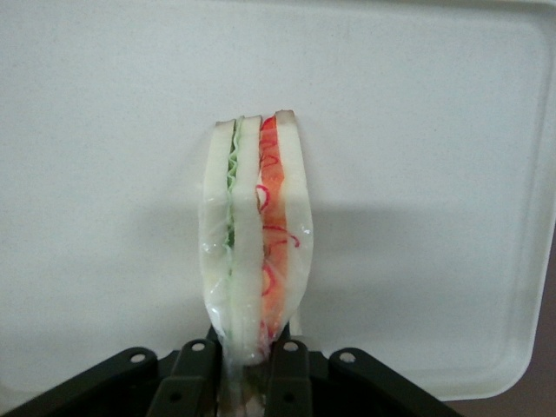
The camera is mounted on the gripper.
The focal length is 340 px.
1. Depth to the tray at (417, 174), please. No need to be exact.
Approx. 22 centimetres.
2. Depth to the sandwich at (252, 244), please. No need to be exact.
Approx. 13 centimetres.
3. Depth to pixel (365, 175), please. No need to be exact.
Approx. 21 centimetres.
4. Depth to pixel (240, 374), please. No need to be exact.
Approx. 11 centimetres.
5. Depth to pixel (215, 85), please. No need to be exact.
Approx. 19 centimetres.
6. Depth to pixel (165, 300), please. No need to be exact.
Approx. 21 centimetres.
